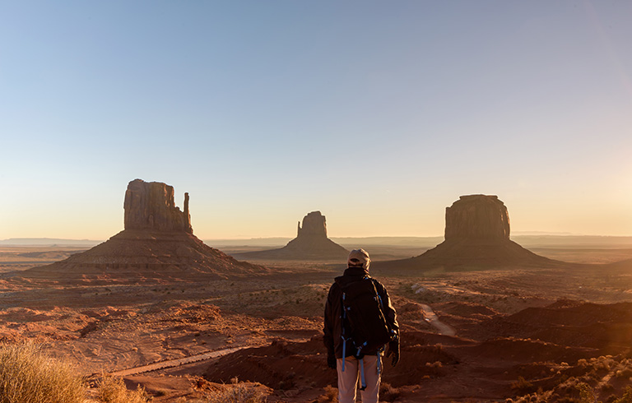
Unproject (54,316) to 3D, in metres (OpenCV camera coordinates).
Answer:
(-21.91, 9.63, 30.02)

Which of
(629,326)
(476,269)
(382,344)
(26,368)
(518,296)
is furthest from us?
(476,269)

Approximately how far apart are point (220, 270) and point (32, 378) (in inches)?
2470

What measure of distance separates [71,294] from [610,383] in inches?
1925

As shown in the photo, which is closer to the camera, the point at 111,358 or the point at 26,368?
the point at 26,368

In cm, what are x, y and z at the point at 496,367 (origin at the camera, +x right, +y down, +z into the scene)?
(582, 534, 1153)

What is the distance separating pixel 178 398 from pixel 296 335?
1580 cm

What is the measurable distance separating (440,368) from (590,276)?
221 feet

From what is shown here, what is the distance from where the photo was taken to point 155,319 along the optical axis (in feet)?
91.9

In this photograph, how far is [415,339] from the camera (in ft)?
52.2

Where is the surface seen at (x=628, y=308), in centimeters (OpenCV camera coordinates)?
(1606, 548, 1841)

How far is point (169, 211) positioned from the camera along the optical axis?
76.2 meters

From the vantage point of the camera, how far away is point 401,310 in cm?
2889

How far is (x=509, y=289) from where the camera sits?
46094mm

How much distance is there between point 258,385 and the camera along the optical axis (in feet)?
34.7

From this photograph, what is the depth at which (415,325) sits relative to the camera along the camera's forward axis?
2422cm

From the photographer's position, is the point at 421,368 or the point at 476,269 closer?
the point at 421,368

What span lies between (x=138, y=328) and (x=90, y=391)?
1922cm

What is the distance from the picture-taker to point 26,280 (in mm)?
49844

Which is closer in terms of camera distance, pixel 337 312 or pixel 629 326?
pixel 337 312

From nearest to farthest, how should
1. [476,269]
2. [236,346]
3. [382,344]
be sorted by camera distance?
[382,344] → [236,346] → [476,269]

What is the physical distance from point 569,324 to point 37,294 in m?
50.0

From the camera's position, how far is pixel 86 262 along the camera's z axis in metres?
56.9
